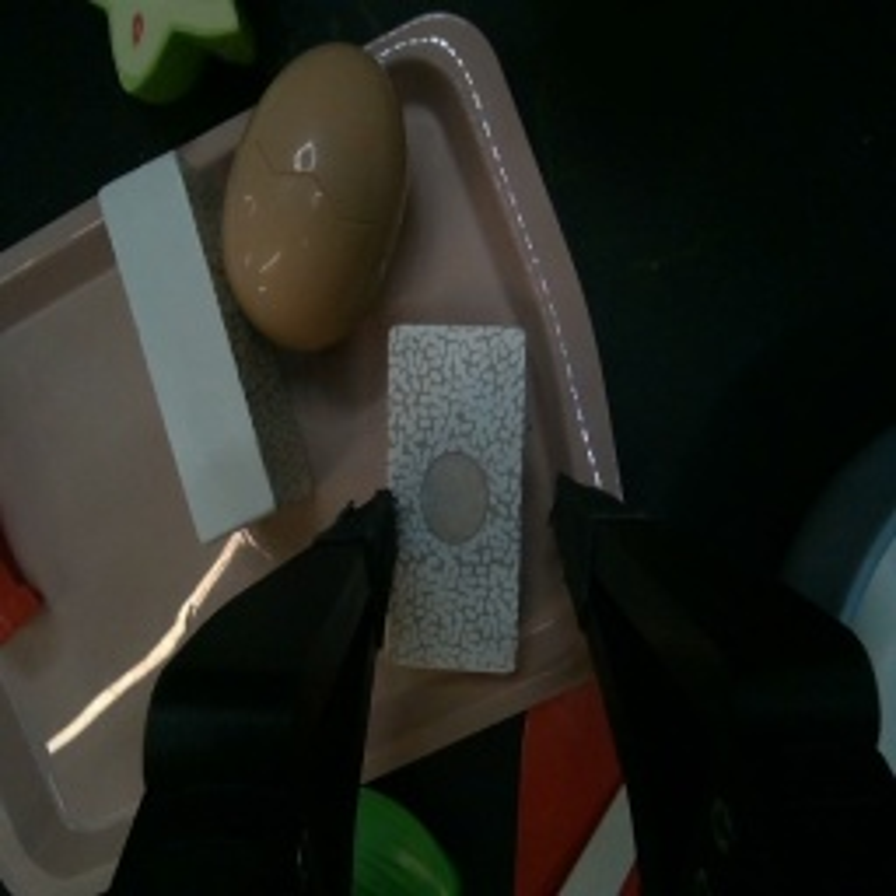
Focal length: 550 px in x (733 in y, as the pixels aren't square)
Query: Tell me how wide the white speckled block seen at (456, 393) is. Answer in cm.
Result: 3.1 cm
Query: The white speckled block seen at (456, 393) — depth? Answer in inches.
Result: 5.5 in
